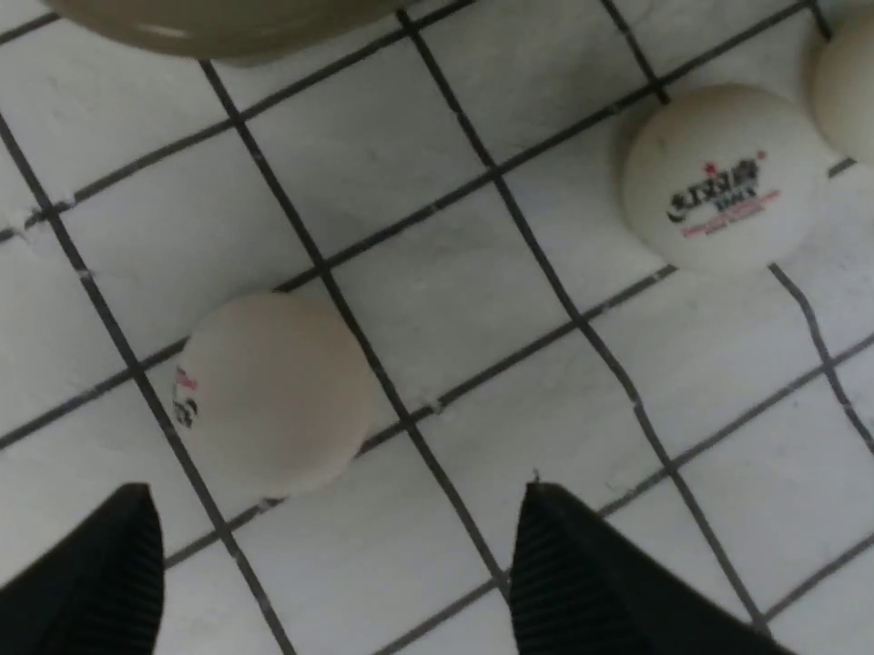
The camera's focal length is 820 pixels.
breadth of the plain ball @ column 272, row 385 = 4 centimetres.
